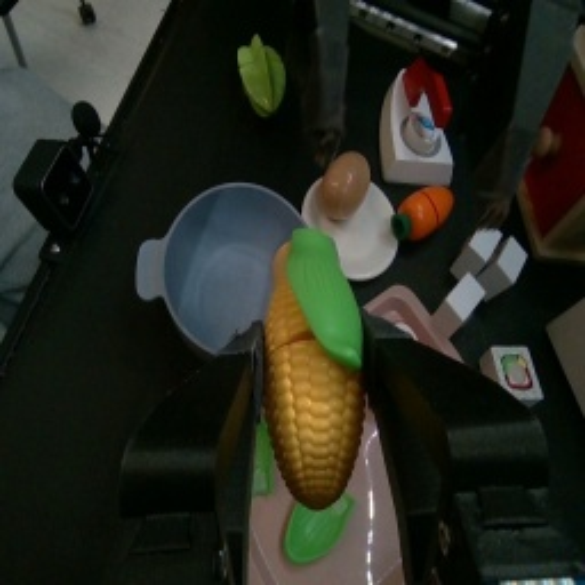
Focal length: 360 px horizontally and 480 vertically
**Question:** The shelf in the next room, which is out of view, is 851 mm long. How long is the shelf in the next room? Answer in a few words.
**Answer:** 851 mm long

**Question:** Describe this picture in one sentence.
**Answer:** A robot gripper holds a toy corn cob above a dark table with a bowl, a plate, pink trays and other toy food on it.

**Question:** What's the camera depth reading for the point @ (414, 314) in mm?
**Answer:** 354 mm

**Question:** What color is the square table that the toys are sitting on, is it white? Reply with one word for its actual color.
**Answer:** Black

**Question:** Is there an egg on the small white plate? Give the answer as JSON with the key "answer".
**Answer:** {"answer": "yes"}

